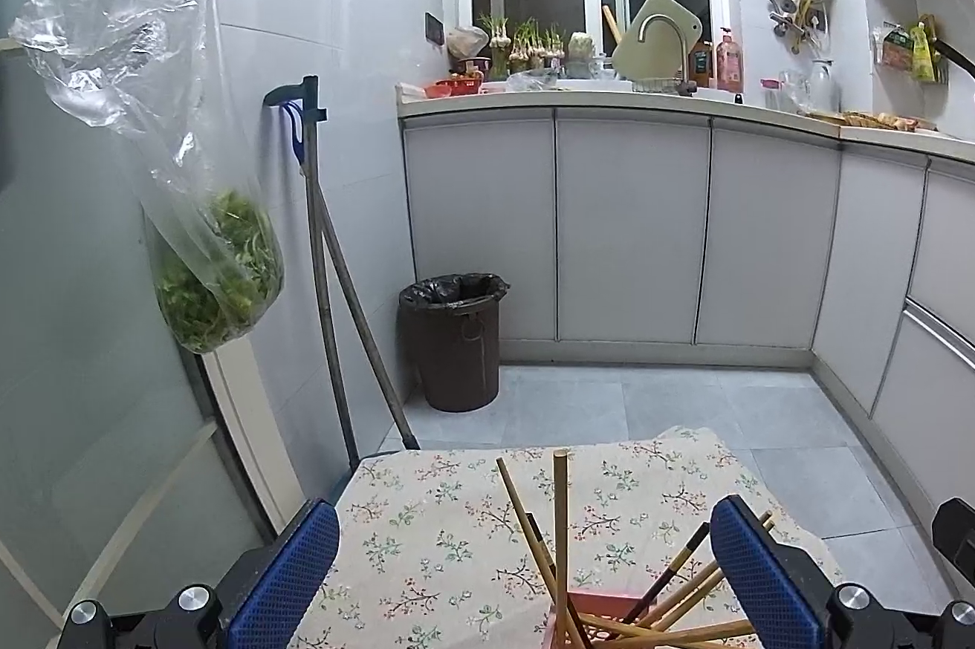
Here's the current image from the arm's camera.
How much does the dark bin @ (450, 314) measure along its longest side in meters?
0.368
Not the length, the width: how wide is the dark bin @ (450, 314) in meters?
0.230
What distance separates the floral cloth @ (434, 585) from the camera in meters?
0.425
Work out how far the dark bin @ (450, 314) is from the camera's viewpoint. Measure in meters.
1.035
